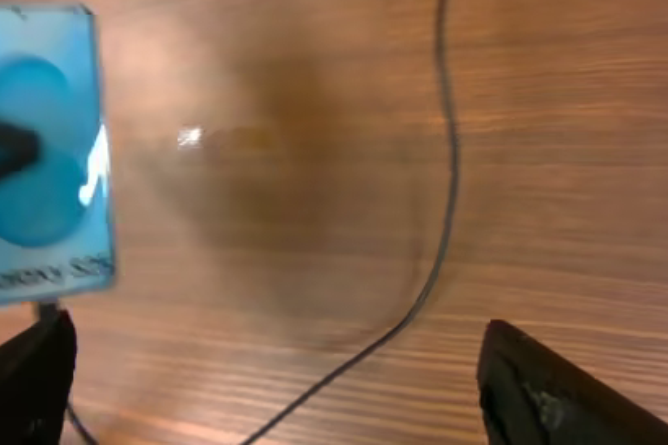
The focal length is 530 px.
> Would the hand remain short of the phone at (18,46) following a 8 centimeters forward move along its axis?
yes
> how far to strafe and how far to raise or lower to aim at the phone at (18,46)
left by 12.6 centimeters, up by 1.1 centimeters
